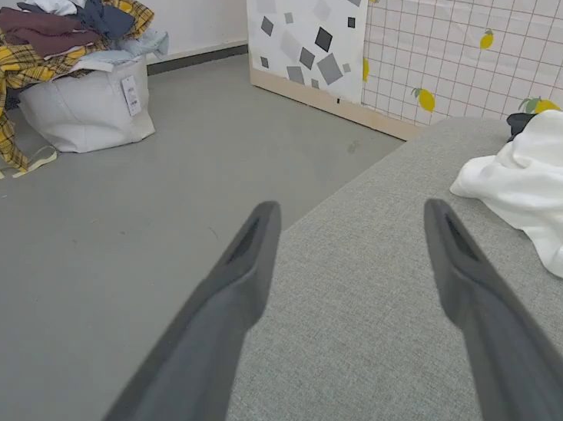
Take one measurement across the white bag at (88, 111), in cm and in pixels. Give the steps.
Physical span ≈ 22.4 cm
Endpoints: (80, 76), (97, 150)
Span in the image = √((97 - 80)² + (150 - 76)²) = 76 px
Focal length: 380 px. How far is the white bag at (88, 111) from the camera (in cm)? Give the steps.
Depth = focal length × physical span / span in the image = 380 × 22.4 / 76 = 112.0 cm
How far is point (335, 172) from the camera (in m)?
1.100
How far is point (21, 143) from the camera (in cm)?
114.2
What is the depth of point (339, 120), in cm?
140.0
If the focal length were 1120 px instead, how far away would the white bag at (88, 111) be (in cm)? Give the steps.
Depth = focal length × physical span / span in the image = 1120 × 22.4 / 76 = 330.1 cm
